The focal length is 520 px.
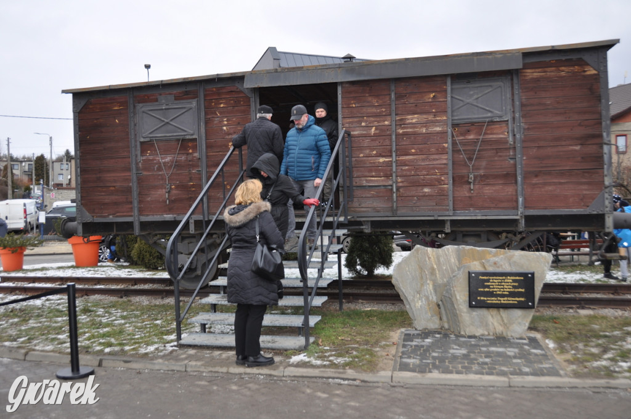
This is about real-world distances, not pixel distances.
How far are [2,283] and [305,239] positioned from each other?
9012mm

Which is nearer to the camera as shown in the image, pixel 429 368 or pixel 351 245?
pixel 429 368

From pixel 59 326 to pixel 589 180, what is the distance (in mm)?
7886

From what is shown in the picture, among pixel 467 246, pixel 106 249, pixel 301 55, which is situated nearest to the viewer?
pixel 467 246

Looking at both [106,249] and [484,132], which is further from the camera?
[106,249]

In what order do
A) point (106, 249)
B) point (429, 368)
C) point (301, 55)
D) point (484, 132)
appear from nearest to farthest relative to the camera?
1. point (429, 368)
2. point (484, 132)
3. point (106, 249)
4. point (301, 55)

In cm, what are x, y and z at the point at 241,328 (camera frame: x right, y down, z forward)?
(-77, 123, 543)

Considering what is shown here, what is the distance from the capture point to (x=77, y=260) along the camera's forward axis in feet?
46.4

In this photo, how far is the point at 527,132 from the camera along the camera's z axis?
7.75 m

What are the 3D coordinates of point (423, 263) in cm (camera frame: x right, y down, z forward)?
(137, 68, 666)

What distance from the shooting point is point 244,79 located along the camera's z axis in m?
8.81

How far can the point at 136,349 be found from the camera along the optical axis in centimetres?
613

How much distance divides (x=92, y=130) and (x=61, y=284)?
11.8 feet

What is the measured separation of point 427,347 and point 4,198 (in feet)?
212

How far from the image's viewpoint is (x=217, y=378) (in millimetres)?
5203

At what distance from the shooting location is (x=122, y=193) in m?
9.45

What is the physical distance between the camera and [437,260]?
6652mm

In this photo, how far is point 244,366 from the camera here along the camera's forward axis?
5387 mm

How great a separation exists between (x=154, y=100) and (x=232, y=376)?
576 cm

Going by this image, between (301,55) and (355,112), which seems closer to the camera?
(355,112)

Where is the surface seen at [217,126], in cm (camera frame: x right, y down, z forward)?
(-169, -142, 902)

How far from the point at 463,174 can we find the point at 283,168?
2769 mm

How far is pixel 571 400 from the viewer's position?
4.41 m
